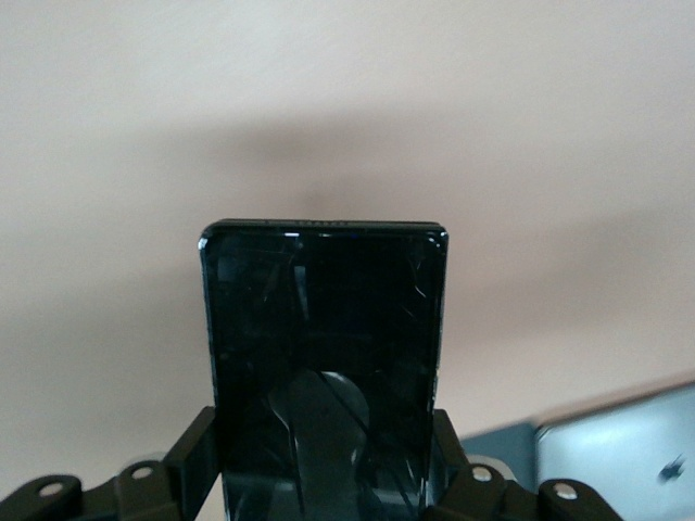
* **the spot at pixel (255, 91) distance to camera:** 259 millimetres
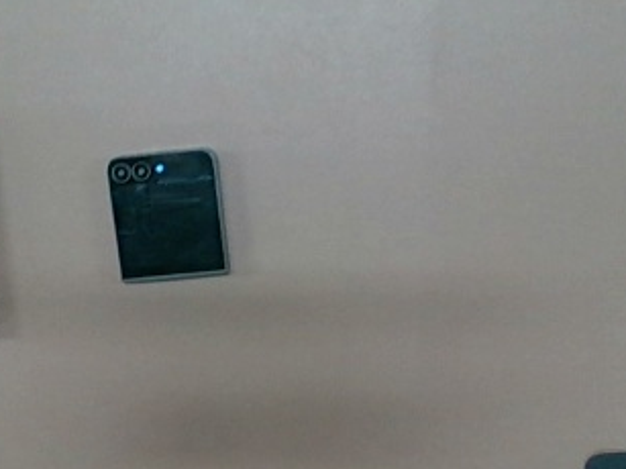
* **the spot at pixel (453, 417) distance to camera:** 554 millimetres
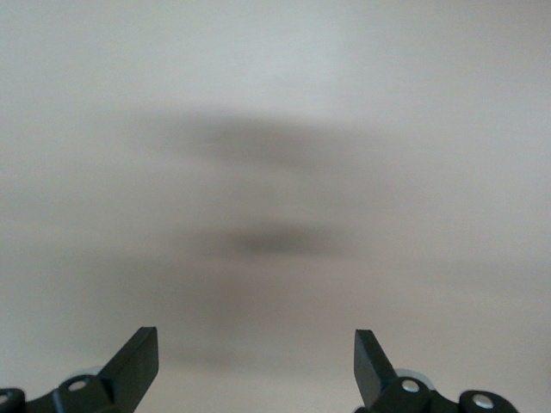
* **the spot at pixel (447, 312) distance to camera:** 350 millimetres
